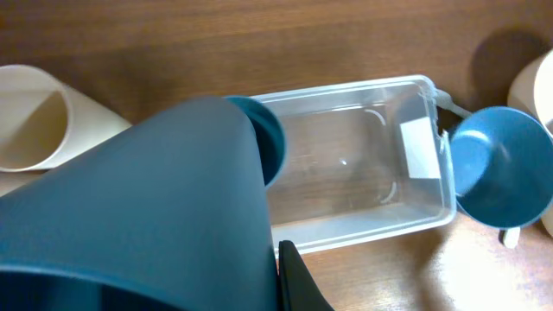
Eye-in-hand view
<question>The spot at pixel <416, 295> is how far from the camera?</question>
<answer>That's 429 mm.</answer>
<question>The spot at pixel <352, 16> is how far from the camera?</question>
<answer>That's 444 mm.</answer>
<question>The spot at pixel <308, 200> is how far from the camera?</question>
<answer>That's 421 mm.</answer>
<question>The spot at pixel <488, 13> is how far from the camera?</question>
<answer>That's 466 mm.</answer>
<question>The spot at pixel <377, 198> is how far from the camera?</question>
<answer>That's 430 mm.</answer>
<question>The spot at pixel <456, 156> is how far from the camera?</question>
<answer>That's 442 mm.</answer>
